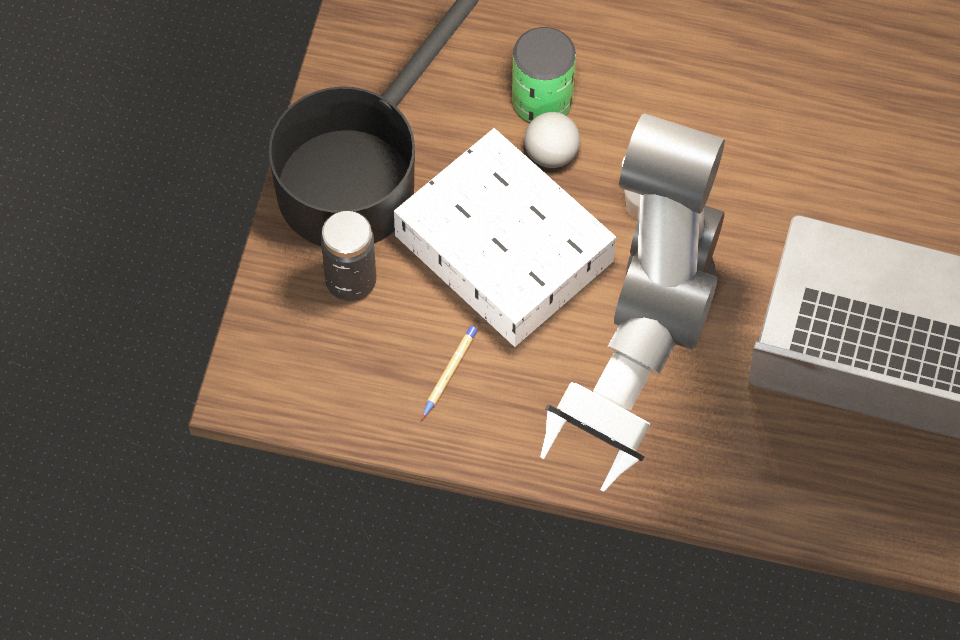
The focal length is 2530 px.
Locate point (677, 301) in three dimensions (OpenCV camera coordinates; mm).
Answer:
(200, -19, 2561)

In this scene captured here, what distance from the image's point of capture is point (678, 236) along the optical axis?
254.7cm

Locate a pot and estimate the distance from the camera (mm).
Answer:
[352,147], 3041 mm

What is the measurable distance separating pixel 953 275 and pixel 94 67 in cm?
174.1

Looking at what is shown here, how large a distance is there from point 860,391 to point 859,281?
0.740 ft

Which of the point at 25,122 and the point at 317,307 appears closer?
the point at 317,307

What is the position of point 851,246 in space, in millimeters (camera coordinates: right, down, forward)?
(437, -87, 2974)

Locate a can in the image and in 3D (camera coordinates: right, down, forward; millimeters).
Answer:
(543, 73), at (75, -289, 2964)

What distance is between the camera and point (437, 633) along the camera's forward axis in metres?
3.735

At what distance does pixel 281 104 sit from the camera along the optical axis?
414.3 cm

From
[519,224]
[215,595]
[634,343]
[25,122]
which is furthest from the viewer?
[25,122]

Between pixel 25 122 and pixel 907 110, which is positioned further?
pixel 25 122

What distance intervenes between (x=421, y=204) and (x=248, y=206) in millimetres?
1159

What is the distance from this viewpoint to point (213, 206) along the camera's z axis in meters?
4.056

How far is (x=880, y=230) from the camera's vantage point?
299.8 centimetres

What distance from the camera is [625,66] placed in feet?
10.167

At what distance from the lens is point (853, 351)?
2912 mm

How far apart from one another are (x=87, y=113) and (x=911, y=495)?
5.886 ft

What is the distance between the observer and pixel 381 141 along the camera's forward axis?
9.990ft
